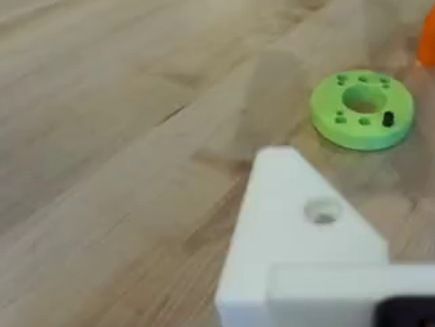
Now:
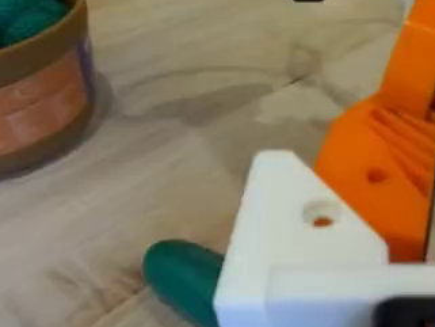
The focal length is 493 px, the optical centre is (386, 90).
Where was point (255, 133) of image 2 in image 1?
[131, 182]
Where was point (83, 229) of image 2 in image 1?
out of view
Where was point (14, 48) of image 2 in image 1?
out of view
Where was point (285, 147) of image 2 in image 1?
[167, 191]
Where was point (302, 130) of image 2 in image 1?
[186, 169]
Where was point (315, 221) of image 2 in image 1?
on the gripper
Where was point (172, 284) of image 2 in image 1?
out of view
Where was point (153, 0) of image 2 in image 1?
out of view
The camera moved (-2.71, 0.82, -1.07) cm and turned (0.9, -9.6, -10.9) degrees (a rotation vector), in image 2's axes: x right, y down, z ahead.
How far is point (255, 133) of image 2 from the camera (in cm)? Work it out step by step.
Same point in image 1: (131, 182)
Lens distortion: small
Without the rotation = (131, 182) rotated by (-0.9, 9.6, 10.9) degrees = (215, 144)
Parallax in x = 215 − 255 = -40 px
Pixels from centre = 215 − 386 = -171 px
Depth = (focal length × move right − pixels from centre × move ahead) ÷ parallax = (493 × (-2.71) − (-171) × (-1.07)) ÷ (-40) = (-1336.03 − 182.97) ÷ (-40) = -1519 ÷ (-40) = 38.0 cm
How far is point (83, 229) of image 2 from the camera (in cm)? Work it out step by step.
Same point in image 1: out of view, so can't triangulate
Estimated depth ≈ 30.0 cm
